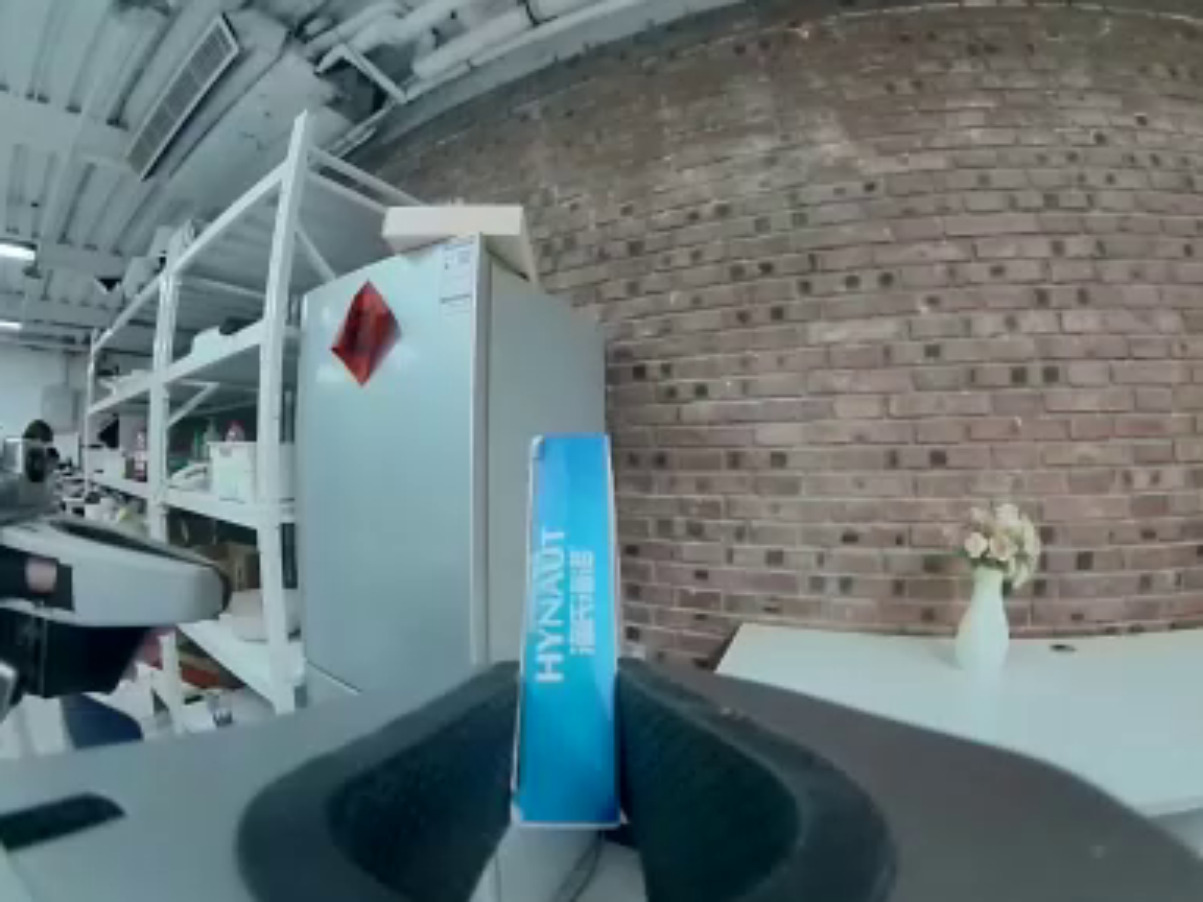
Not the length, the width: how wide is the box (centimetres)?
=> 2.2 cm
